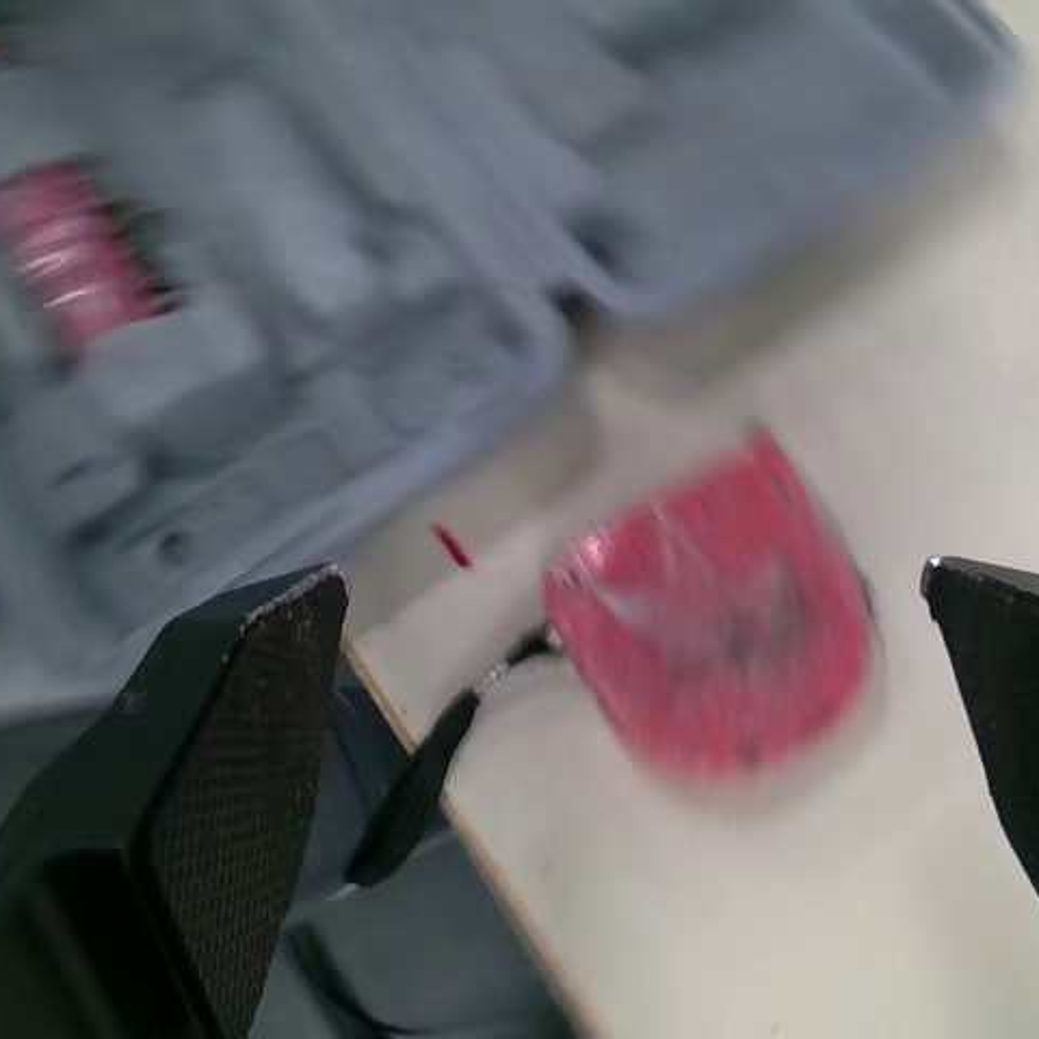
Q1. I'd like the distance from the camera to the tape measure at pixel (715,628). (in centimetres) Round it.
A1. 16 cm

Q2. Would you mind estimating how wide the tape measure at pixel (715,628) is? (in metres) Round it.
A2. 0.06 m

